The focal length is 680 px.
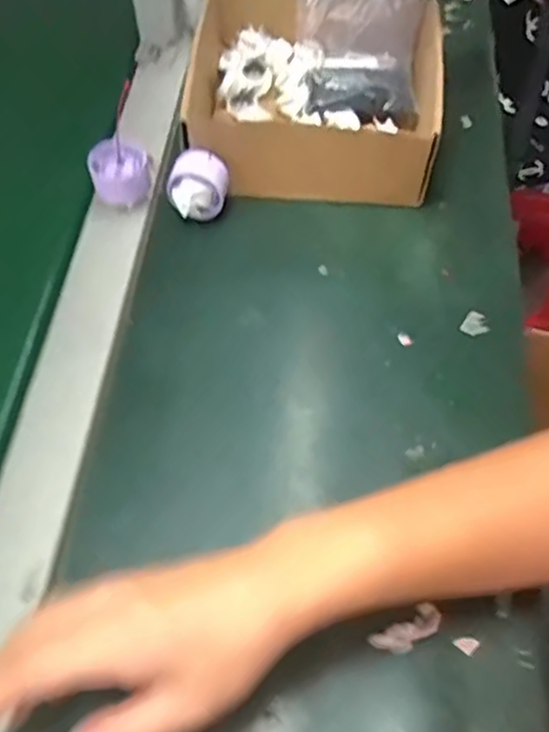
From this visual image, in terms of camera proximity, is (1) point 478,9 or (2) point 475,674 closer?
(2) point 475,674

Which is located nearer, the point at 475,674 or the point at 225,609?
the point at 225,609

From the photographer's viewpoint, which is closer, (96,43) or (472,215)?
(472,215)

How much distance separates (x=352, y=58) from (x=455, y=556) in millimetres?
522

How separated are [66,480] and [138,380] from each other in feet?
0.304

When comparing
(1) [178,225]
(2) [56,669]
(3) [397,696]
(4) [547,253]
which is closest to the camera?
(2) [56,669]

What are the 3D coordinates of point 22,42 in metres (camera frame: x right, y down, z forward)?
(-0.283, -0.358, 0.803)

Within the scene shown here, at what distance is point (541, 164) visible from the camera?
0.986 m

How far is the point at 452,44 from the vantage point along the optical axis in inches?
29.35

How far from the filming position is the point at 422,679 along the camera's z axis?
0.373 metres

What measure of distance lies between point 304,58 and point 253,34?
5.3 cm

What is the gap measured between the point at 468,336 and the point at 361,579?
26.3cm

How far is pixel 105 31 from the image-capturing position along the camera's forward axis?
2.605ft

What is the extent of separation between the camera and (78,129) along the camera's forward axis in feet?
2.819

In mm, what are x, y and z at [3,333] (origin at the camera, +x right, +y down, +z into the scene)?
(-369, -41, 936)

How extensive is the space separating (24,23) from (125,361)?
1.615 ft

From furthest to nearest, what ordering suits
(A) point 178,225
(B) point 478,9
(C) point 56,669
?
(B) point 478,9 → (A) point 178,225 → (C) point 56,669

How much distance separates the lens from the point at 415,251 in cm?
56.6

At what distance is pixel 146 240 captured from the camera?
1.859 ft

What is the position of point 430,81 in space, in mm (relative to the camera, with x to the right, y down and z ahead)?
(133, -240, 612)

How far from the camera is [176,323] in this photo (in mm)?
538

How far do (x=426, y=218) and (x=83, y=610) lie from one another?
0.430 meters

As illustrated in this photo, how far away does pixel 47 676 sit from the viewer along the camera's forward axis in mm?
280
